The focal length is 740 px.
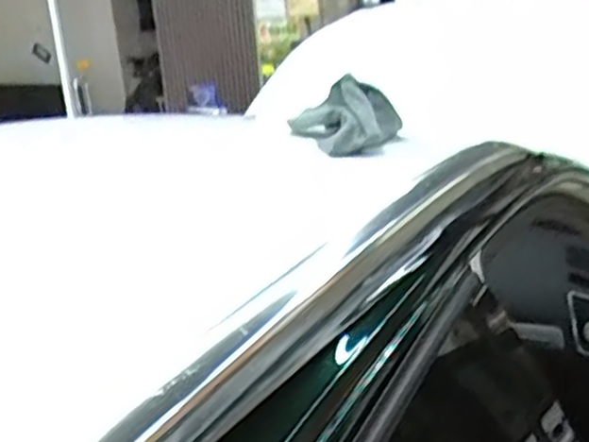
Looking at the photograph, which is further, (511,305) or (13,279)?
(511,305)

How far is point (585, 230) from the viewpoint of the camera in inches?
58.92

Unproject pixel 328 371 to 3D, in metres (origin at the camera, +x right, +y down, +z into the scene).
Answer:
(0.027, 0.119, 0.589)

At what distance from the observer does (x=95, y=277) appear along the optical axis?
4.629 feet

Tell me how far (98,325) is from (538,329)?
3.222 ft

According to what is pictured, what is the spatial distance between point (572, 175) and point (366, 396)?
0.883m

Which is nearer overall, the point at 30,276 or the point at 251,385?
the point at 251,385

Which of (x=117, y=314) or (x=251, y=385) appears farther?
(x=117, y=314)

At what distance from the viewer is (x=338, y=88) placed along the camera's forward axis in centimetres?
106.6

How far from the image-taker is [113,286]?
1.384 metres

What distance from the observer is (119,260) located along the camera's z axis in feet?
4.538

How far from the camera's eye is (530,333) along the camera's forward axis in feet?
5.571

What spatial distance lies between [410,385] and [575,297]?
1330 millimetres

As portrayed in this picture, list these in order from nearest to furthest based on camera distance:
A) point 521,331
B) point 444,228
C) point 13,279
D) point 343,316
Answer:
point 343,316, point 444,228, point 13,279, point 521,331

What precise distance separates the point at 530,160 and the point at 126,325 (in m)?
0.736

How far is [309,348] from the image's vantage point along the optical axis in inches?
21.79

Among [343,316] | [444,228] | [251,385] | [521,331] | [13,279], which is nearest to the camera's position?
[251,385]

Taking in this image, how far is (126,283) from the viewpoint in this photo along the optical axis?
4.463ft

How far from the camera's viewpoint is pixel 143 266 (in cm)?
135.0

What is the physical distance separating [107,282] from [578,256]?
3.715 feet

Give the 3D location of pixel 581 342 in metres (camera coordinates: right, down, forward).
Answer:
(0.638, 0.269, 1.638)

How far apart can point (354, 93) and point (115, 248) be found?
0.598 metres

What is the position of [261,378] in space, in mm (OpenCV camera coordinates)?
(-22, 108, 510)
